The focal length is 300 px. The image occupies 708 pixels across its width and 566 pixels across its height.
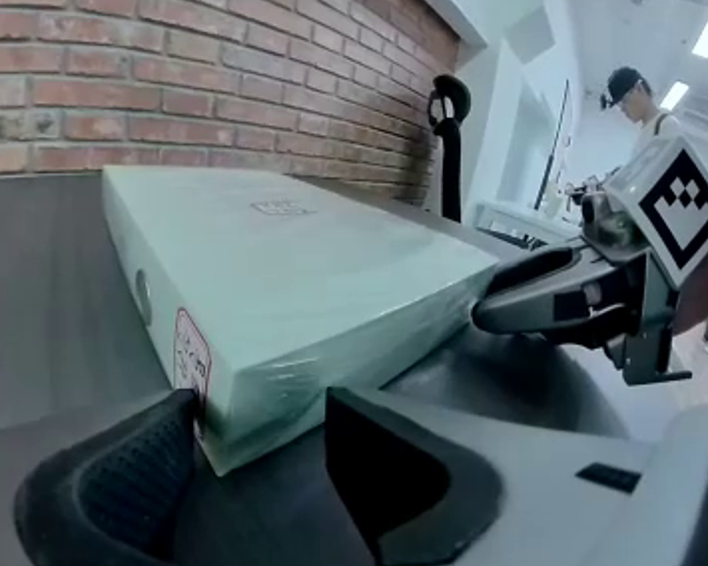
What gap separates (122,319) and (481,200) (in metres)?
1.554

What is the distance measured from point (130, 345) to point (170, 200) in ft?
0.327

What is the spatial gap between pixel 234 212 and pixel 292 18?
686 mm

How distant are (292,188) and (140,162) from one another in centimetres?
40.5

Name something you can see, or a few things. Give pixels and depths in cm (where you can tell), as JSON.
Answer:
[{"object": "person", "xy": [633, 96]}, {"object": "box", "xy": [284, 276], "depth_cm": 13.4}]

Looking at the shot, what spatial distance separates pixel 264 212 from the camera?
7.80 inches

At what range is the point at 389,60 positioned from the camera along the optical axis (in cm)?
86.0

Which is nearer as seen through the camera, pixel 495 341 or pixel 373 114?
pixel 495 341

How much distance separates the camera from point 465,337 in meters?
0.245

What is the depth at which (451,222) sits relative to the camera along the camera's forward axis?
2.277 ft

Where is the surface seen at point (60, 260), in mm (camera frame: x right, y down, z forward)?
(-226, -12, 164)

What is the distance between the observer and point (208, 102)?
1.659ft

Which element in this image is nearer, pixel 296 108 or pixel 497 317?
pixel 497 317

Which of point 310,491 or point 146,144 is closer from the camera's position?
point 310,491

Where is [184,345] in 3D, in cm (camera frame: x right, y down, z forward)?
(-6.6, 2.7, 10.7)

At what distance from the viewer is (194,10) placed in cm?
38.5

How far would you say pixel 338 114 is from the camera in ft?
2.615

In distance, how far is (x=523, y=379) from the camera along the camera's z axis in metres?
0.217
